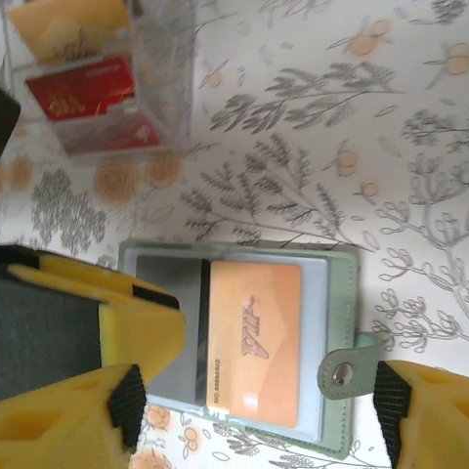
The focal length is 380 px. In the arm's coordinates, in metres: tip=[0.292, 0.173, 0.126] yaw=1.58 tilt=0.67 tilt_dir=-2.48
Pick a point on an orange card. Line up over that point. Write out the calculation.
Orange card: pixel (255, 342)
Going straight down, the gripper lands at: (353, 319)
Offset right in the picture ≈ -0.053 m
Offset up in the picture ≈ -0.014 m
Picture right, in the arm's axes = (cos(yaw), sin(yaw)) = (cos(1.58), sin(1.58)) = (-0.009, 1.000)
Picture up, in the arm's axes = (-sin(yaw), cos(yaw)) = (-1.000, -0.009)
Move = offset right × picture right + offset up × picture up = -0.053 × (-0.009, 1.000) + (-0.014) × (-1.000, -0.009) = (0.014, -0.053) m
Target = tip + move = (0.292, 0.173) + (0.014, -0.053) = (0.306, 0.120) m
Distance to move = √(0.014² + (-0.053)²) = 0.055 m
Lined up before the move (within 0.02 m)? 0.055 ≥ 0.02, so no
